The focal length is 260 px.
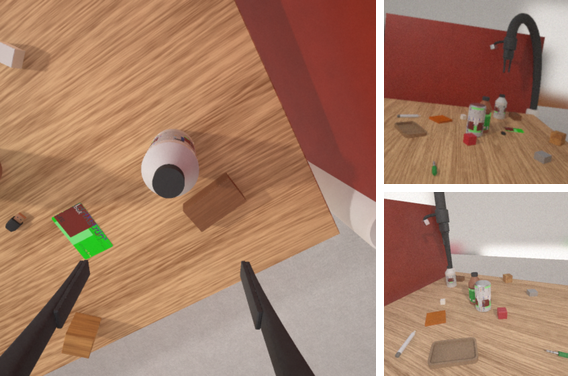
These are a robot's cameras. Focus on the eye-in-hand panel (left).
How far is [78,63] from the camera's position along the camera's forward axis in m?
0.315

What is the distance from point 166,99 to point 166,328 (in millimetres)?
1463

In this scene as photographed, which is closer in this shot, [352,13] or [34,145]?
[352,13]

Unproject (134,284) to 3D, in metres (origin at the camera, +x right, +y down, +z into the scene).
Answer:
(-0.091, 0.162, 0.439)

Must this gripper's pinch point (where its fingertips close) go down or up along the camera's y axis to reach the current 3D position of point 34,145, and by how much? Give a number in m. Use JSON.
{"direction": "up", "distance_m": 0.097}

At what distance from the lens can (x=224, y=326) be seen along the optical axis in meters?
1.481

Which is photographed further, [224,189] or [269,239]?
[269,239]

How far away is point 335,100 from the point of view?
342mm

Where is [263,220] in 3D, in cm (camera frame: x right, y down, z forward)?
(11.5, 5.0, 39.9)

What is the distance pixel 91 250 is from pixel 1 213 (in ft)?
0.460

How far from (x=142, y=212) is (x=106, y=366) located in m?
1.642

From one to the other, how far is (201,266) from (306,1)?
0.379m

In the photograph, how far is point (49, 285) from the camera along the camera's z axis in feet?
1.431

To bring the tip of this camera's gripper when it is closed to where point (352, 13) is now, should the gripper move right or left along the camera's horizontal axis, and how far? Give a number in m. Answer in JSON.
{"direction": "right", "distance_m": 0.159}

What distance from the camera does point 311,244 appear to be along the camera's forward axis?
16.40 inches

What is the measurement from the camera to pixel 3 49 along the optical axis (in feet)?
0.951

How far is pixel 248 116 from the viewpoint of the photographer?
342 millimetres

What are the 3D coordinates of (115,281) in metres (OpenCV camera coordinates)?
(-0.120, 0.156, 0.436)

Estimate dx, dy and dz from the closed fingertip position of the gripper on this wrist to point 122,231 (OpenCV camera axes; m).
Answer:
(-0.089, 0.027, 0.271)

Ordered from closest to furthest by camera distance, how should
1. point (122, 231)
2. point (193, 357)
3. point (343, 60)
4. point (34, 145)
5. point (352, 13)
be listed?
point (352, 13), point (343, 60), point (34, 145), point (122, 231), point (193, 357)

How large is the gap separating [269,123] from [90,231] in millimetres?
304

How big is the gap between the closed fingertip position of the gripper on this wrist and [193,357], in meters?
1.741

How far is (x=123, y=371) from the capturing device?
1604 millimetres

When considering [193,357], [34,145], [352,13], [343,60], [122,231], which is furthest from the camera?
[193,357]

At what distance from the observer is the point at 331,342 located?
60.90 inches

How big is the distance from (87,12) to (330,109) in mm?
334
